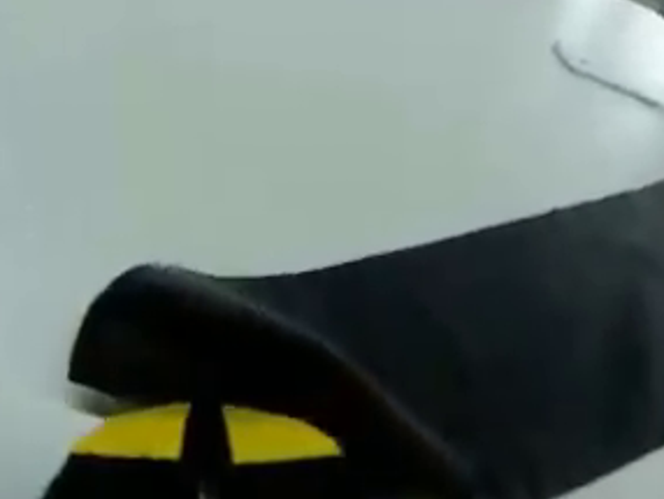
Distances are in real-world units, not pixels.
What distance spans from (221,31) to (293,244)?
7.05 inches

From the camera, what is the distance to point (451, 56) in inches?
13.40

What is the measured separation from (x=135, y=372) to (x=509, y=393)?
12.8cm

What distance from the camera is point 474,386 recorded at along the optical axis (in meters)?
0.166

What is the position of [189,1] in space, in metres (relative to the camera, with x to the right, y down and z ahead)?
(-0.096, -0.180, 0.312)

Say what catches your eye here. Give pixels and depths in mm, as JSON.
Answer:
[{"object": "sleeve", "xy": [458, 330], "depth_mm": 179}]

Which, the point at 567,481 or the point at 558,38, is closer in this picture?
the point at 567,481

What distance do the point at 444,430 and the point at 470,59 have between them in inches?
11.31

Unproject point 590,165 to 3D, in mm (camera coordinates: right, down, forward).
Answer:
(175, -49, 290)

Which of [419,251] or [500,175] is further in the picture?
[500,175]

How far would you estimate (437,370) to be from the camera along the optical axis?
0.547 feet

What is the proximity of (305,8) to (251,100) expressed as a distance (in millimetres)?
148

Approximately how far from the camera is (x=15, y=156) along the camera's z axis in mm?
177

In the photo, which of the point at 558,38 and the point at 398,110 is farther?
the point at 558,38

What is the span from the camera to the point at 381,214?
8.24 inches

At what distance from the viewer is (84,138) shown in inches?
7.70

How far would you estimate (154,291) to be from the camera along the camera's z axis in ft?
0.433

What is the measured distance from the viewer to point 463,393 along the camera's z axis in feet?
0.534
